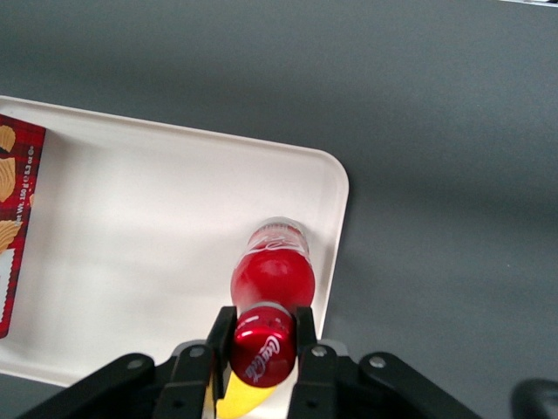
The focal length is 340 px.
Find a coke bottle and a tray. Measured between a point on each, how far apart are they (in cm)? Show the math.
Coke bottle: pixel (272, 283), depth ≈ 16.3 cm
Tray: pixel (148, 209), depth ≈ 32.3 cm
Offset in the image plane ≈ 12.9 cm
Depth offset = 32.3 − 16.3 = 16.0 cm
Distance = √(offset in the image plane² + depth offset²) = √(12.9² + 16.0²) = 20.6 cm
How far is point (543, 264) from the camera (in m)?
0.310
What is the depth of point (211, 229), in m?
0.320
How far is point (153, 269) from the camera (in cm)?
32.2
